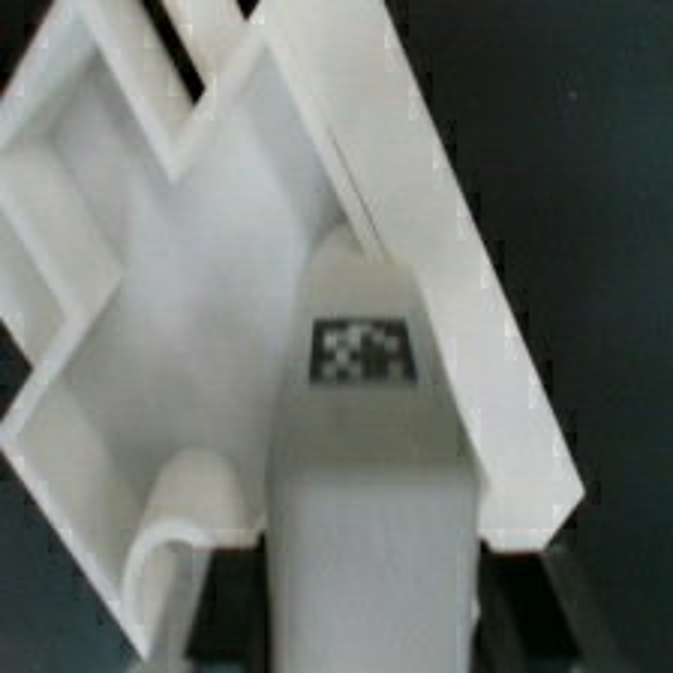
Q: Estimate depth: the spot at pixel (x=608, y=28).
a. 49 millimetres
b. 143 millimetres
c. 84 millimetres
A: b.
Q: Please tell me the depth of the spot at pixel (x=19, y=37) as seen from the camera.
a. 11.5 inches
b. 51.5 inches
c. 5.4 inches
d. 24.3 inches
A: c.
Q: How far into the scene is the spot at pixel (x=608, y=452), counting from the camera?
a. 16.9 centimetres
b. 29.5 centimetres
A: a.
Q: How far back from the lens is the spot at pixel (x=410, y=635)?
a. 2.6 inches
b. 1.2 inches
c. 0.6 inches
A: a.
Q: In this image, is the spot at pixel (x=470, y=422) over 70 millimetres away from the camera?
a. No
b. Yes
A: b.
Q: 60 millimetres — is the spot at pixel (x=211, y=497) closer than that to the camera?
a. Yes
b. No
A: b.
